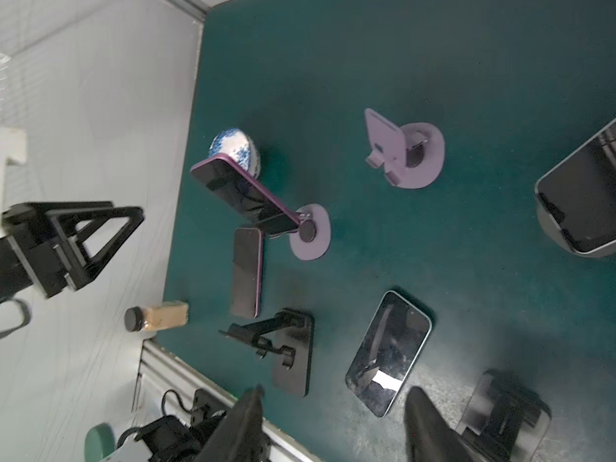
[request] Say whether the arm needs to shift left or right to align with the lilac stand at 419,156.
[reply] right
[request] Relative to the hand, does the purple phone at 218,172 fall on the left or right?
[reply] left
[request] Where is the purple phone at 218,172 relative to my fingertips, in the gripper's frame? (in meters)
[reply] 0.133 m left, then 0.042 m down, then 0.315 m forward
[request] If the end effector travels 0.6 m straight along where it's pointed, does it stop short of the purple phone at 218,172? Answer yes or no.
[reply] no
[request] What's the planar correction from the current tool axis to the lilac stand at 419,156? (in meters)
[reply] 0.119 m right, then 0.039 m down
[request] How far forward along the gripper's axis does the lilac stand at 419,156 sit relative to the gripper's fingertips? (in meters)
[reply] 0.369 m
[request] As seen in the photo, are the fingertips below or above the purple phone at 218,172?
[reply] below
